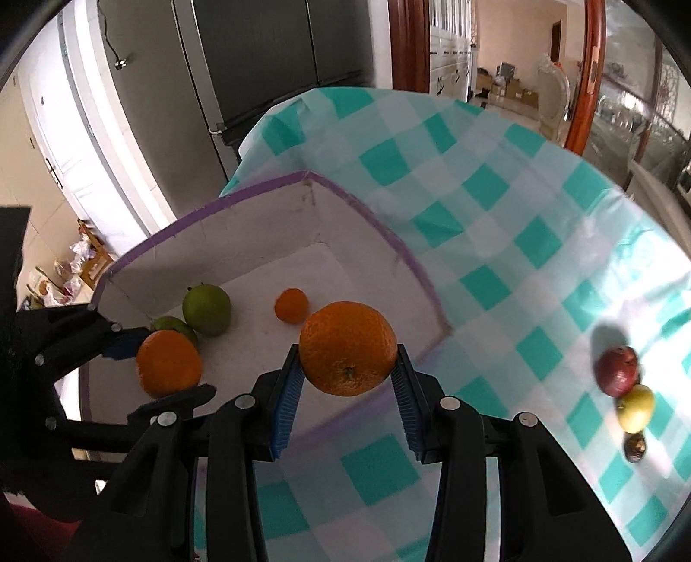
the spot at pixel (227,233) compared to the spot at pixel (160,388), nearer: spot at pixel (160,388)
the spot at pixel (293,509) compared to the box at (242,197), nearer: spot at pixel (293,509)
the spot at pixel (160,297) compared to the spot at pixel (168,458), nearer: spot at pixel (168,458)
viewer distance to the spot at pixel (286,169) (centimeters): 31.0
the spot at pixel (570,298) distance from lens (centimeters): 27.4
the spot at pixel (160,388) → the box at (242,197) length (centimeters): 23.1
